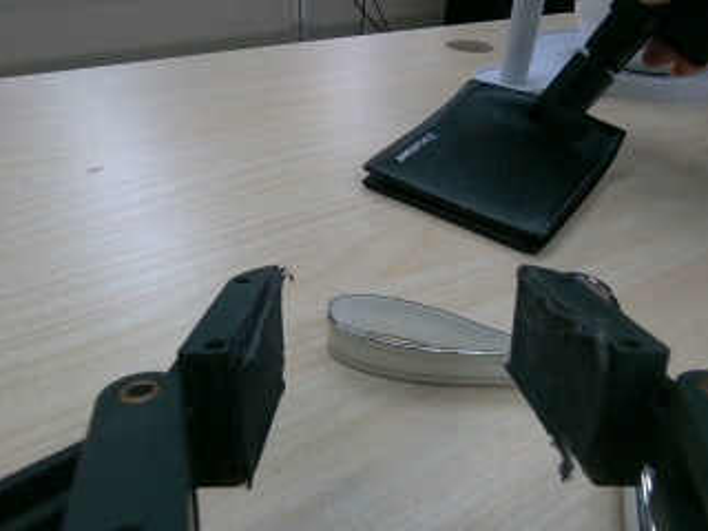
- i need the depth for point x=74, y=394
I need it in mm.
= 148
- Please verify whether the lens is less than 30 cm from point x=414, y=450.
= Yes.
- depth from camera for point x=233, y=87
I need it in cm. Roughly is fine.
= 37
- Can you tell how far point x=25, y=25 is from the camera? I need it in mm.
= 1249
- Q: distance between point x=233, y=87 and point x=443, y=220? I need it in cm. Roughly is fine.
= 23
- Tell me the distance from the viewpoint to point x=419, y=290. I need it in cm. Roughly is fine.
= 19
